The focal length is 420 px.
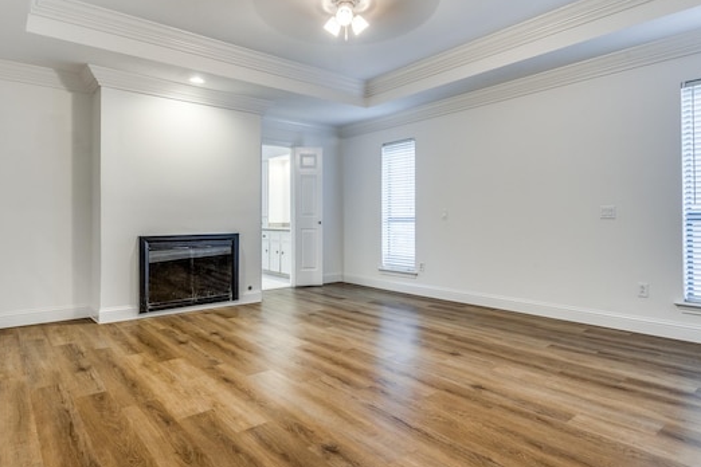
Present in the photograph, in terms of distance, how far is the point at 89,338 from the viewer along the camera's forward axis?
3.59 metres

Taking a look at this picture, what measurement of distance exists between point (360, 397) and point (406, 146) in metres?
4.25

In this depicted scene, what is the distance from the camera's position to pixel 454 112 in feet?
17.5

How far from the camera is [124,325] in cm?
405

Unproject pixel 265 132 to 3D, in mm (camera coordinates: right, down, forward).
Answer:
(-1279, -1518, 6170)

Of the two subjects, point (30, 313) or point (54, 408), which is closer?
point (54, 408)

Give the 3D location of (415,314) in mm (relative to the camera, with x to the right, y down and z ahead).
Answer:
(703, 881, 4620)

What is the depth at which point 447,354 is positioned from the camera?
3.25 meters

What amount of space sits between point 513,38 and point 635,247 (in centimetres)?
225

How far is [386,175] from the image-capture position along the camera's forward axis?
6322mm

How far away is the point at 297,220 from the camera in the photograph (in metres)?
6.50

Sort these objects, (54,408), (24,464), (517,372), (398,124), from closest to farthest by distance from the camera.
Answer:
(24,464), (54,408), (517,372), (398,124)

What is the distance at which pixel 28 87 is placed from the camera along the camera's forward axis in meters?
4.01

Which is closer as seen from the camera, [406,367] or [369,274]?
[406,367]

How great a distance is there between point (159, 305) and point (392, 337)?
2554mm

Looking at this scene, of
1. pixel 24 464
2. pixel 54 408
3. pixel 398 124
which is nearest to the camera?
pixel 24 464

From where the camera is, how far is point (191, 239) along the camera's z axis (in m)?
4.68

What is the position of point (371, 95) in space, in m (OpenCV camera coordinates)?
(0.27, -1.82, 5.51)

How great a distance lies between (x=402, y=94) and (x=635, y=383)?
3722 millimetres

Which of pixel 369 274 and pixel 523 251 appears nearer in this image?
pixel 523 251

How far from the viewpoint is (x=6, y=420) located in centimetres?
209

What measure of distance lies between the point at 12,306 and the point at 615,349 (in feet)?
17.8

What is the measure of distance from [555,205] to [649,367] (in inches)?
75.6
